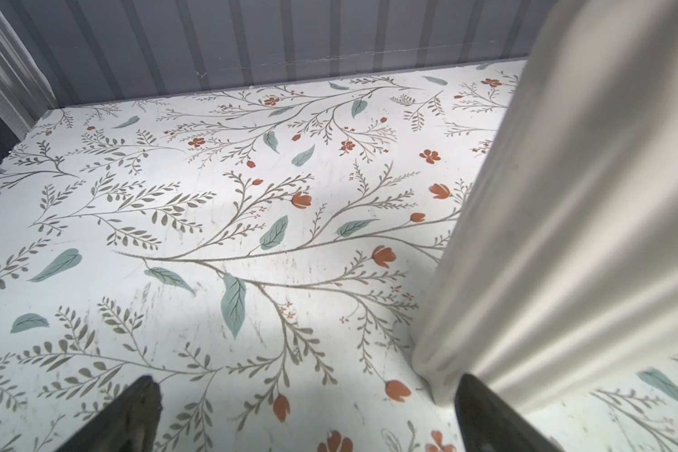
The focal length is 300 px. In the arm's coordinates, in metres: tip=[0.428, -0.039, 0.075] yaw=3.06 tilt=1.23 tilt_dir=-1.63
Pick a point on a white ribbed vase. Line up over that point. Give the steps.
White ribbed vase: at (574, 182)
Where the gripper would land: (313, 432)
Gap right in the picture ≈ 0.053 m
Gap up in the picture ≈ 0.012 m
Picture right, in the arm's axes = (cos(yaw), sin(yaw)) = (cos(3.06), sin(3.06)) = (-0.997, 0.082)
Picture up, in the arm's axes = (-sin(yaw), cos(yaw)) = (-0.082, -0.997)
Move = gap right · picture right + gap up · picture up = 0.053 · (-0.997, 0.082) + 0.012 · (-0.082, -0.997) = (-0.054, -0.008) m
Target = tip + move = (0.428, -0.039) + (-0.054, -0.008) = (0.374, -0.047) m
Length of the move = √((-0.054)² + (-0.008)²) = 0.055 m
Lined up before the move (within 0.02 m)? 0.055 ≥ 0.02, so no
